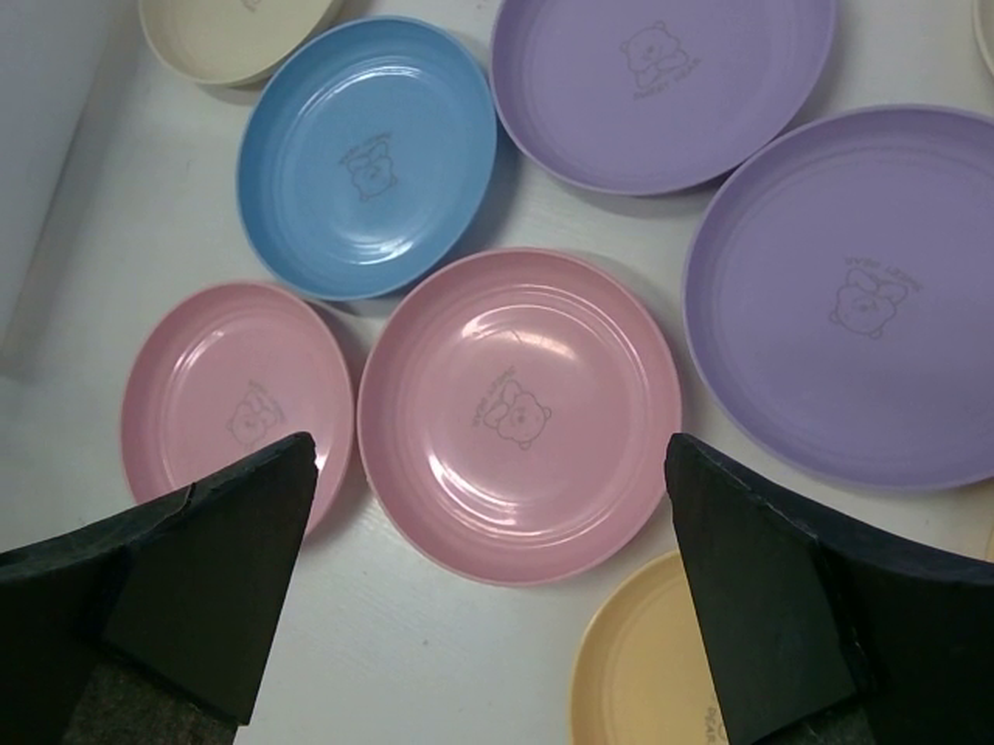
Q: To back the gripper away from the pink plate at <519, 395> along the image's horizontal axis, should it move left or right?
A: left
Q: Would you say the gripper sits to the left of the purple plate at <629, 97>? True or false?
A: true
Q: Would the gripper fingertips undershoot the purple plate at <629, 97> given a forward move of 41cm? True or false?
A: false
